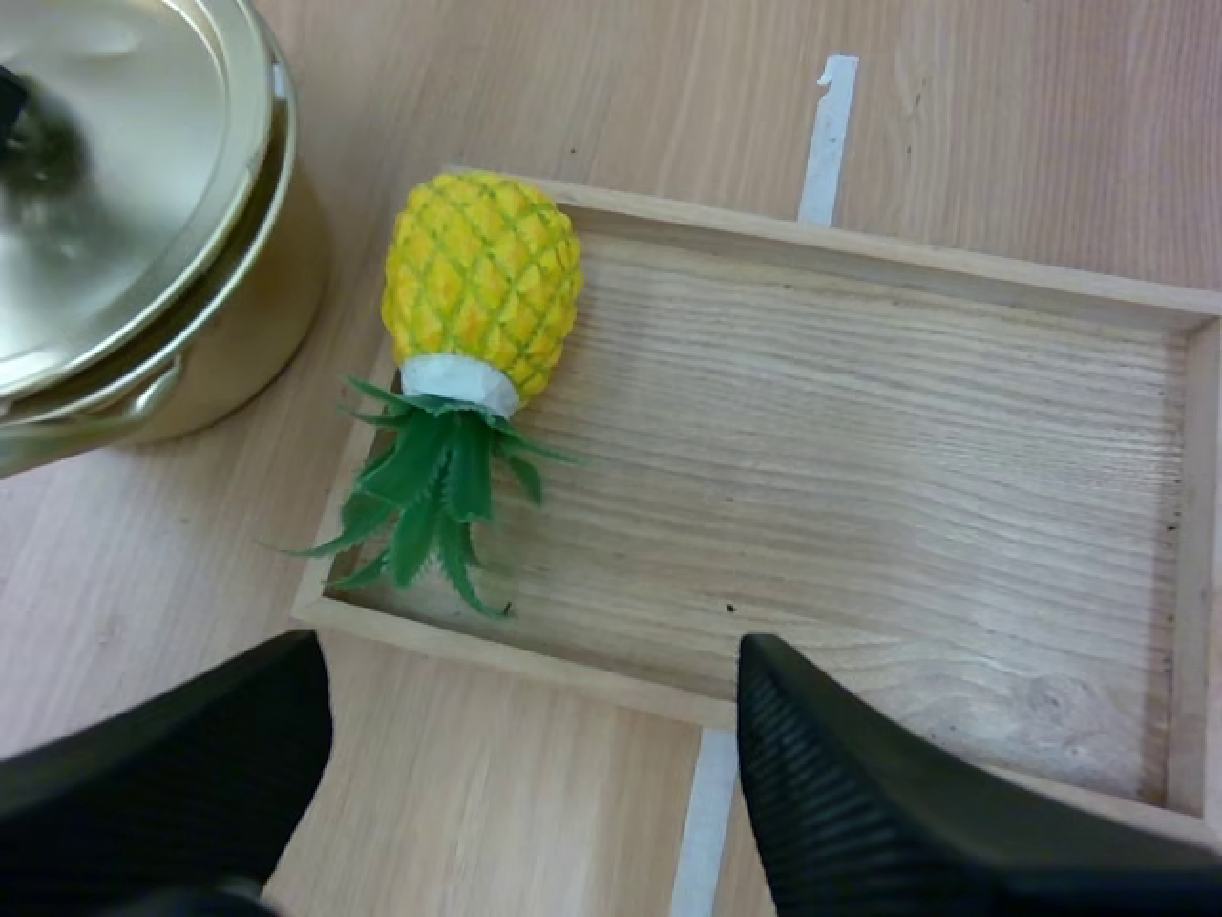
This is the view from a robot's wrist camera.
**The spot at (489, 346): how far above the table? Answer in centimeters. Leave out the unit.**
5.7

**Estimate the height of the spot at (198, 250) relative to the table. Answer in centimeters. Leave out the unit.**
7.3

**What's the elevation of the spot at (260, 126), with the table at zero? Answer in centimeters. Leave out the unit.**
7.2

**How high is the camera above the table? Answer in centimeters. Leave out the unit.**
23.8

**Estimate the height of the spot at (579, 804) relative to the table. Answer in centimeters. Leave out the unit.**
0.0

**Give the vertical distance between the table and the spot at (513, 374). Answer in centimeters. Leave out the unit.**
4.8

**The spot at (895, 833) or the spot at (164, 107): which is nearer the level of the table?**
spot at (164, 107)

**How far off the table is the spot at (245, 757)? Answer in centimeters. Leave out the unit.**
14.4

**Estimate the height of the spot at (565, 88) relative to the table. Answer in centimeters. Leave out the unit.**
0.0

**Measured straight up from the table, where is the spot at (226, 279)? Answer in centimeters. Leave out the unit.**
7.1

